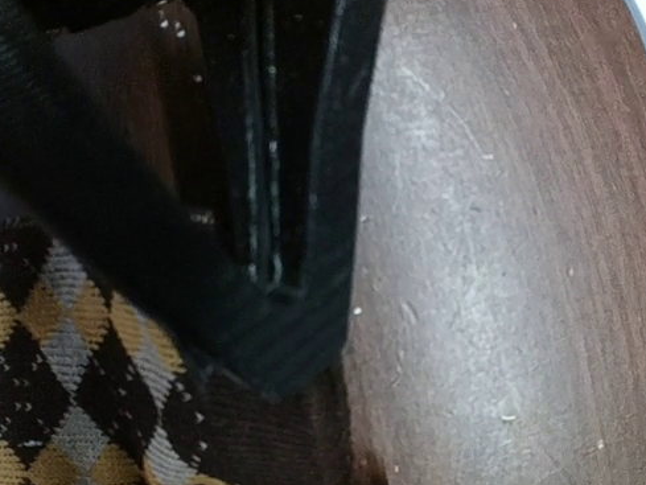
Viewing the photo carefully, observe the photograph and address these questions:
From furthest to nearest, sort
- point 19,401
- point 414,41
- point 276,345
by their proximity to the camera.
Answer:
point 414,41
point 19,401
point 276,345

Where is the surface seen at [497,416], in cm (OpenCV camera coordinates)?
(4.4, 4.2, 9.9)

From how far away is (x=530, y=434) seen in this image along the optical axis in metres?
0.099

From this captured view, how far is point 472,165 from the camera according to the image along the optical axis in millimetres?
104

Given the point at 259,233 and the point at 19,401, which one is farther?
the point at 19,401

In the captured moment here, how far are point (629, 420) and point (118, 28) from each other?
180mm

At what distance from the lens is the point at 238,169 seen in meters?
0.063

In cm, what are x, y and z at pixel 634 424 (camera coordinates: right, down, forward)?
(9.2, 5.0, 10.0)

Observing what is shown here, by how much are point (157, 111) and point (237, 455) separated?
0.269ft

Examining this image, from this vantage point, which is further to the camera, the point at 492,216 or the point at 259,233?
the point at 492,216

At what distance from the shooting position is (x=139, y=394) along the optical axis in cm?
8.5

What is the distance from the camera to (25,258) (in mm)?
87

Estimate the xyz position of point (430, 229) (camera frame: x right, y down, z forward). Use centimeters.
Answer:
(2.5, -0.3, 10.2)

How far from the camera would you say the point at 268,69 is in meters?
0.057

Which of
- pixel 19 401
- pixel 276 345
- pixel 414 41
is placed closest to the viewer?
pixel 276 345

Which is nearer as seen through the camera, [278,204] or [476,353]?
[278,204]

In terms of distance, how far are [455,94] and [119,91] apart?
8.5 cm

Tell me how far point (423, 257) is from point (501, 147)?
0.035 meters

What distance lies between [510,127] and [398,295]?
5.2 cm

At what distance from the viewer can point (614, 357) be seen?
0.102 metres

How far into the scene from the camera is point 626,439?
0.327 feet

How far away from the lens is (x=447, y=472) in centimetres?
9.7

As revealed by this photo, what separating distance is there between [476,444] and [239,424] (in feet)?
0.191
